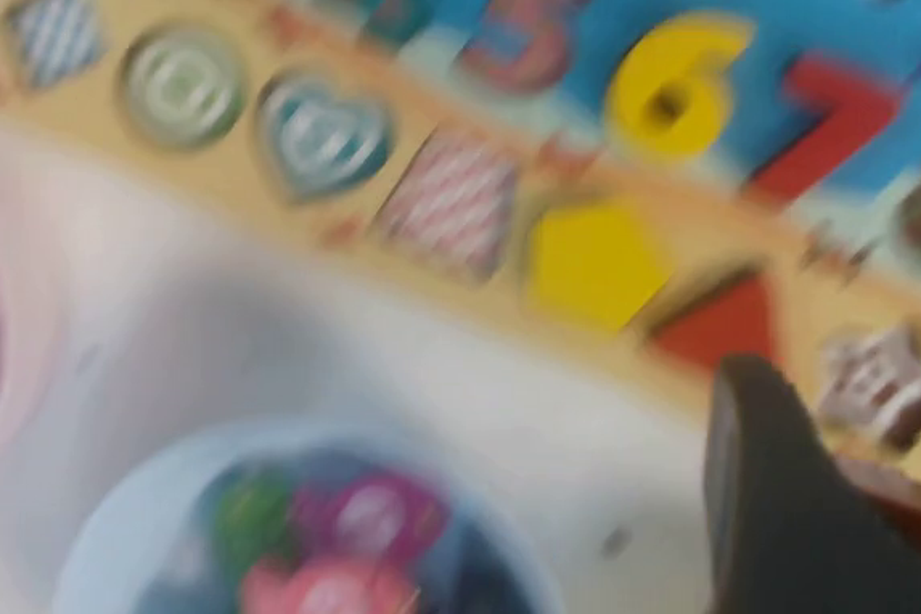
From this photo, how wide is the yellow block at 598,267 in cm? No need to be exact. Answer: 4 cm.
